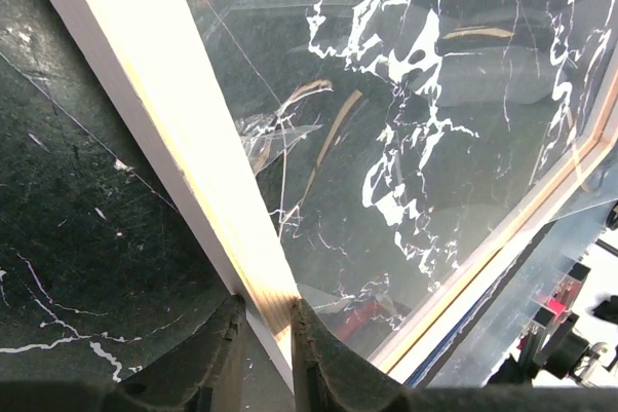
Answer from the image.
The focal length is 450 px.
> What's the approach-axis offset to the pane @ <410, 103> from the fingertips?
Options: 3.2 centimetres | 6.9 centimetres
6.9 centimetres
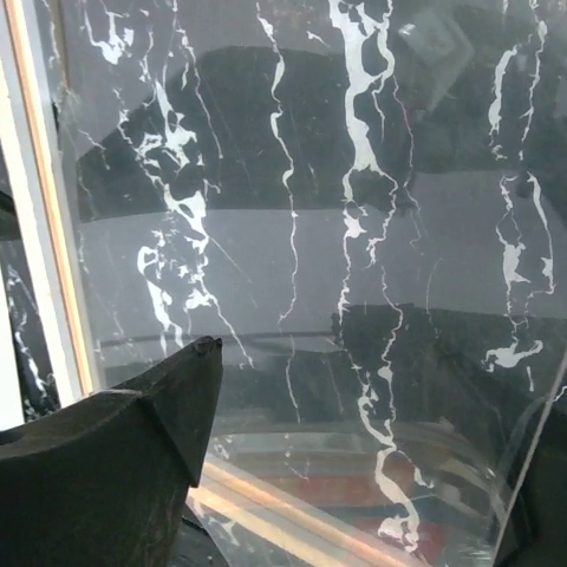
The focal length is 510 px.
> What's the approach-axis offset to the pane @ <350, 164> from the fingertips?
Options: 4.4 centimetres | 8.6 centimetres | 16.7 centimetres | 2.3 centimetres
8.6 centimetres
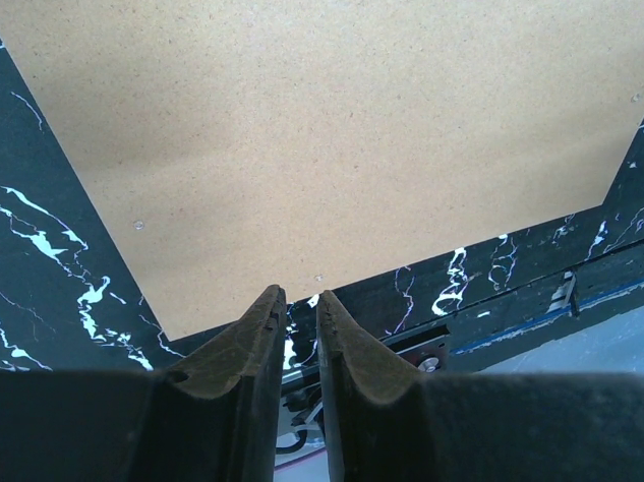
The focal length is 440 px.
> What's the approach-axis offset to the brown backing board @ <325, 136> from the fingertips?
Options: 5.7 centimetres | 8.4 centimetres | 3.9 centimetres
8.4 centimetres
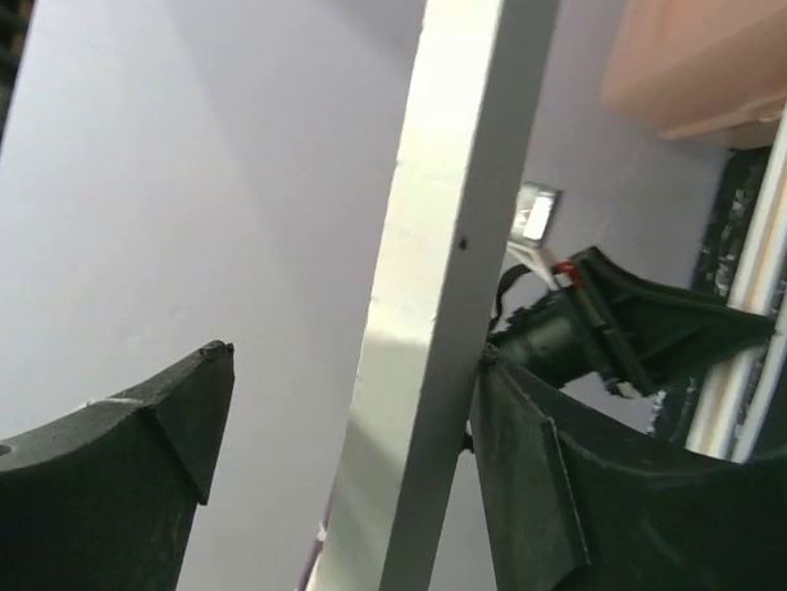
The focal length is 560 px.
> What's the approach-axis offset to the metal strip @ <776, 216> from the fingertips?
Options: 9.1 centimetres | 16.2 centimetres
16.2 centimetres
